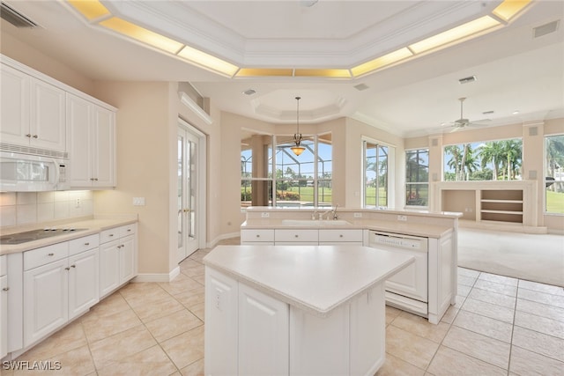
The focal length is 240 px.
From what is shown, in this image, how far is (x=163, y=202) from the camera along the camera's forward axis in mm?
3436

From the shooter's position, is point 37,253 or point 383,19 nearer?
point 37,253

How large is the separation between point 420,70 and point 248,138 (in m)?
4.32

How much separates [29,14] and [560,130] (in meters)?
10.7

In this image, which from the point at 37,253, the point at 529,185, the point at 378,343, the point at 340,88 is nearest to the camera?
the point at 378,343

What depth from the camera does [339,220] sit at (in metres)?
3.40

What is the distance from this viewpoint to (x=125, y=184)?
340 centimetres

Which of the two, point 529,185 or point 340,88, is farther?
point 529,185

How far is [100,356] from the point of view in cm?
197

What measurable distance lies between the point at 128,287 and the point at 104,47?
296cm

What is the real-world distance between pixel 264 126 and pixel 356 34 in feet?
13.4

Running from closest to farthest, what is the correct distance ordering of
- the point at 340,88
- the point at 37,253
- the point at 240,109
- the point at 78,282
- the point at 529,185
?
the point at 37,253 < the point at 78,282 < the point at 340,88 < the point at 240,109 < the point at 529,185

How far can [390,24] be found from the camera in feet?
8.43

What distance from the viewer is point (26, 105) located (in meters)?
2.22

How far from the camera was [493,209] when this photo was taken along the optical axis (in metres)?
7.89

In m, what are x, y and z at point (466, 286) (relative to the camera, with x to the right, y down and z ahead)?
(2.55, 1.36, 3.30)

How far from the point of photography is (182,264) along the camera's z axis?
4.17m

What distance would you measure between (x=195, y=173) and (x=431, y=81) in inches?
194

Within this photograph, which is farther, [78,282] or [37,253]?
[78,282]

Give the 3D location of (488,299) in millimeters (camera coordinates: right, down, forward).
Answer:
(2521, 1365, 2920)

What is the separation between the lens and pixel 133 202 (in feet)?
11.2

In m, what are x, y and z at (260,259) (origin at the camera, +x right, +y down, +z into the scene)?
(-0.14, 0.48, 1.60)

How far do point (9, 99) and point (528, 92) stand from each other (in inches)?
324
